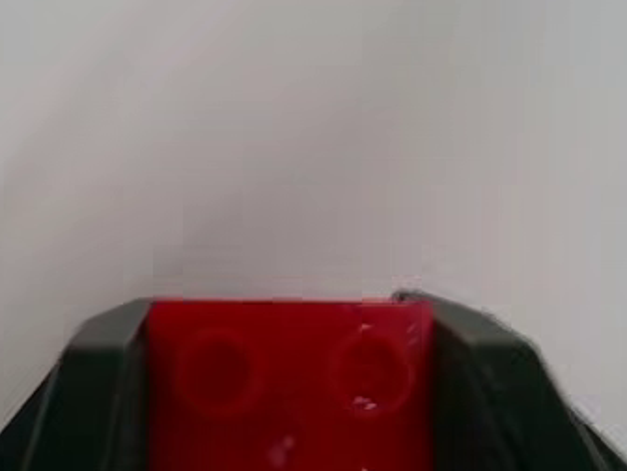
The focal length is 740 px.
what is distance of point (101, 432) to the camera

6.1 cm

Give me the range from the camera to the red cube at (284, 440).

7.8 cm

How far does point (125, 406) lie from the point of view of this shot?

6.7 cm

